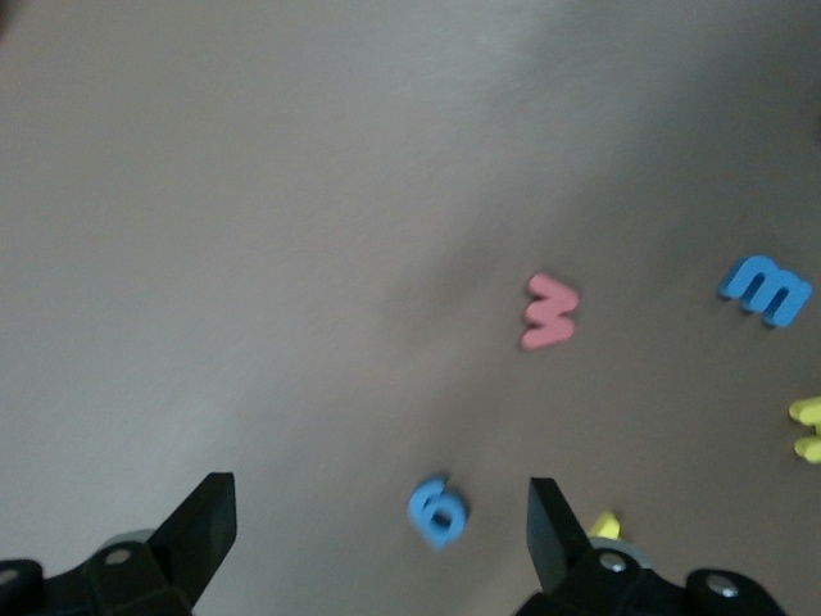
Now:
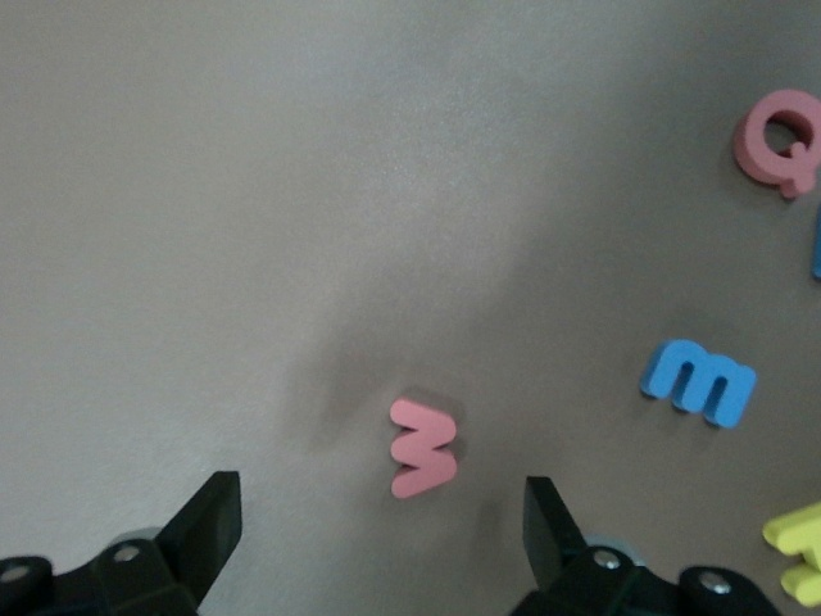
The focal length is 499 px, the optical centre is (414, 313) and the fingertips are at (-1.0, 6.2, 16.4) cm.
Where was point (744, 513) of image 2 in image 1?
[778, 395]
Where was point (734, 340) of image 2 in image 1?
[799, 261]
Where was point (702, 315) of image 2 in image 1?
[777, 239]
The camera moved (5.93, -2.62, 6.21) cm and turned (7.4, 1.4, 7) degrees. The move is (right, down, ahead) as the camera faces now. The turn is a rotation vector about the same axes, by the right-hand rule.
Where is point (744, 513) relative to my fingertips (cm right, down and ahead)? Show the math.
Same point in image 1: (778, 395)
Lens distortion: small
Without the rotation = (778, 395) rotated by (-7.4, -1.4, -7) degrees = (779, 416)
Disparity in y = 416 - 513 = -97 px
Pixels from centre = 416 - 313 = 103 px
Depth = (focal length × move down - pixels from centre × move ahead) / disparity = (499 × (-2.62) - 103 × 6.21) / (-97) = (-1307.38 - 639.63) / (-97) = -1947.01 / (-97) = 20.1 cm
Right of the camera ≈ 13.5 cm
Down from the camera ≈ 8.2 cm
From the fingertips = (right, down, depth) - fingertips = (13.5, 8.2, 20.1) - (-1.0, 6.2, 16.4) = (14.5, 2.0, 3.7) cm
Between the fingers? no
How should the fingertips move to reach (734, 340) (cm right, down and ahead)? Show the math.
Same point in image 1: (799, 261)
Lens distortion: small
Without the rotation = (799, 261) rotated by (-7.4, -1.4, -7) degrees = (771, 281)
Disparity in y = 281 - 340 = -59 px
Pixels from centre = 281 - 313 = -32 px
Depth = (focal length × move down - pixels from centre × move ahead) / disparity = (499 × (-2.62) - (-32) × 6.21) / (-59) = (-1307.38 - (-198.72)) / (-59) = -1108.66 / (-59) = 18.8 cm
Right of the camera = (x - centre x) × depth / focal length = (734 - 414) × 18.8 / 499 = 12.1 cm
Down from the camera = (y - centre y) × depth / focal length = (340 - 313) × 18.8 / 499 = 1.0 cm
From the fingertips = (right, down, depth) - fingertips = (12.1, 1.0, 18.8) - (-1.0, 6.2, 16.4) = (13.1, -5.2, 2.4) cm
Between the fingers? no
